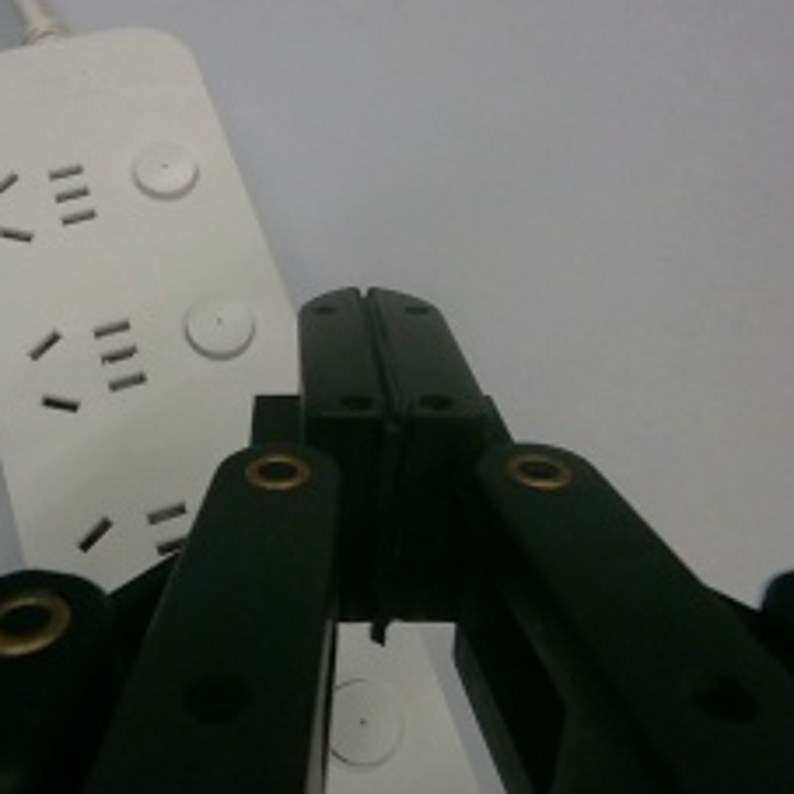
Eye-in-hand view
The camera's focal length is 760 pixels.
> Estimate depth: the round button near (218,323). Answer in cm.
16.9 centimetres
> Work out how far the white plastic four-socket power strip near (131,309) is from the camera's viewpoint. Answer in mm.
170 millimetres
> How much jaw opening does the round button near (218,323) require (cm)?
1.5 centimetres
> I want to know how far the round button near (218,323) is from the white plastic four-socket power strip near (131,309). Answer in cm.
2.0 centimetres
